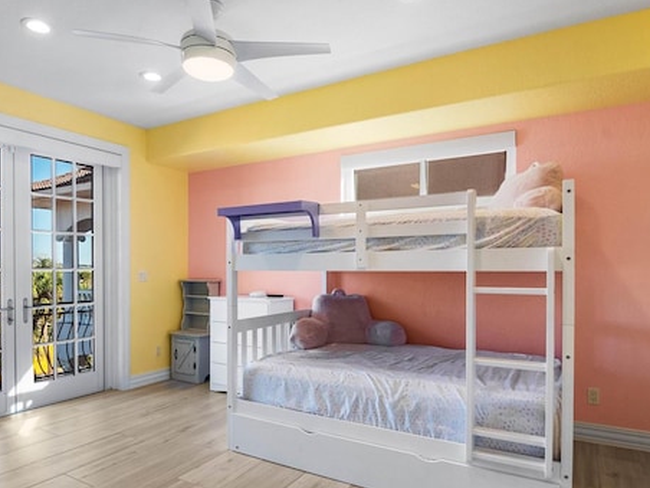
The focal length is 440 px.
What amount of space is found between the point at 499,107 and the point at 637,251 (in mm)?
1295

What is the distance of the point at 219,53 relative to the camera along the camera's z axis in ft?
7.49

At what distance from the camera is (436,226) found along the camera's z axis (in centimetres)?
227

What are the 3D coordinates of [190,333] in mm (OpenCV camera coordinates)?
(-1427, 948, 4541)

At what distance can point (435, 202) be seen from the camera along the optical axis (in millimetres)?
2303

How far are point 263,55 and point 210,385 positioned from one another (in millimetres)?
3019

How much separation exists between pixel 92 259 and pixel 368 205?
3034 millimetres

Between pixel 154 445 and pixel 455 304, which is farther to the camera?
pixel 455 304

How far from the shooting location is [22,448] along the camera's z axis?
268 centimetres

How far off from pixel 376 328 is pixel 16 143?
3233 mm

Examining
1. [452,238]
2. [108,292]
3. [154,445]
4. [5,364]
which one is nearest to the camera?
[452,238]

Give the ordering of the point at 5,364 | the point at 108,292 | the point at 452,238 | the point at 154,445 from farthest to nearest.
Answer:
the point at 108,292
the point at 5,364
the point at 154,445
the point at 452,238

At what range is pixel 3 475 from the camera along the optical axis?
7.56ft

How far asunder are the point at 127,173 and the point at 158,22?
203cm

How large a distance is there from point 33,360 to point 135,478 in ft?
6.29

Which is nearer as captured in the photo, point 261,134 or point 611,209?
point 611,209

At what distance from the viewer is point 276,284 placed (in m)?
4.37

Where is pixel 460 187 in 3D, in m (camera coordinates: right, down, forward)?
(1.06, -0.43, 3.66)

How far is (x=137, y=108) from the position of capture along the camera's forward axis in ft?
13.0

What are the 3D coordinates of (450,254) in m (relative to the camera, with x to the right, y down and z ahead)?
(0.60, 0.06, 2.21)

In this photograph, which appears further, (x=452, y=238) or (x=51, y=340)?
(x=51, y=340)

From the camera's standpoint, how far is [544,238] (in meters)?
2.09

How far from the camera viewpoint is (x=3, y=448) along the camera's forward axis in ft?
8.78
